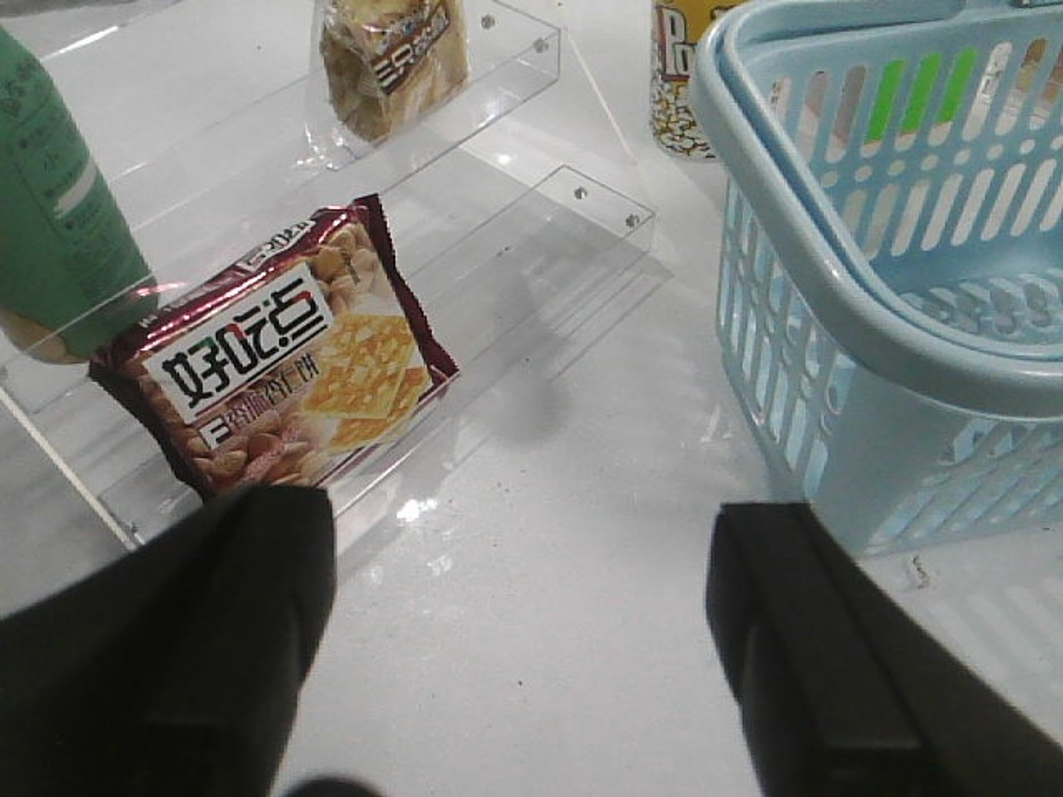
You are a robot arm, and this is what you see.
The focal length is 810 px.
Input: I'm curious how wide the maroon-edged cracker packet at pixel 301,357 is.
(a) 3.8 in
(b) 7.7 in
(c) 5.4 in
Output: c
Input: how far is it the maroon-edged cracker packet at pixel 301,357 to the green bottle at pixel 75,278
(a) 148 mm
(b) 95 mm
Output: b
